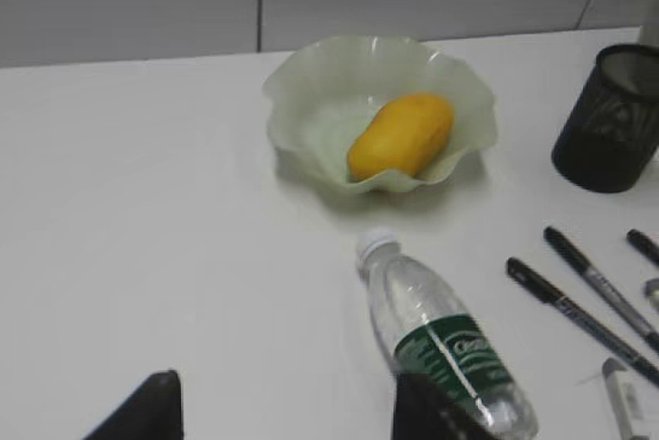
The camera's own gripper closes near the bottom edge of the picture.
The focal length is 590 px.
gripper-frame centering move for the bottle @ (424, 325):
94 millimeters to the right, 105 millimeters down
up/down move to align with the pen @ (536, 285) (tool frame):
111 millimeters down
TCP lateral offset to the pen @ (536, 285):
198 millimeters to the right
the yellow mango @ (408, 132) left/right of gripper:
Right
